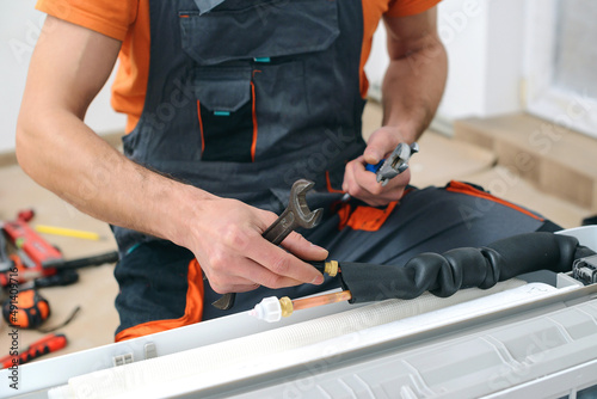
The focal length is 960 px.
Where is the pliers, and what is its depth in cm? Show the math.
Pixel: (394, 163)
Opposite edges: (377, 176), (417, 143)
Apparent size = √((417 - 377)² + (176 - 143)²) = 52 px
Physical size ≈ 6.5 cm
Depth = focal length · physical size / apparent size = 960 · 6.5 / 52 = 120.0 cm
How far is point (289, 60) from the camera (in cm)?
138.8
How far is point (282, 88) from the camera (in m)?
1.39
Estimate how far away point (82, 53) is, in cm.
126.8
